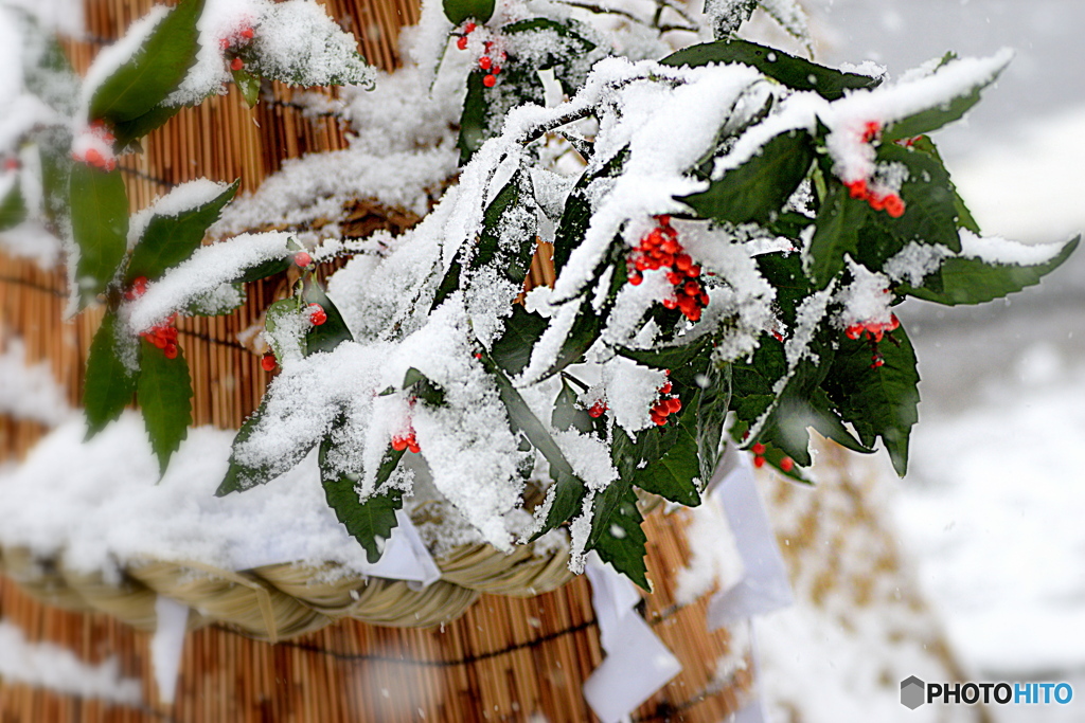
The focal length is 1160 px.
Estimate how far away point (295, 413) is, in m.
0.814
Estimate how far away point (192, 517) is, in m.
0.934
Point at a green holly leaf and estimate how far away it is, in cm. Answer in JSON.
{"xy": [775, 67], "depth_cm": 64.0}
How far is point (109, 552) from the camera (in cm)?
89.5
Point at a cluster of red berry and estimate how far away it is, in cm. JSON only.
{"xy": [678, 265], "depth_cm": 61.5}
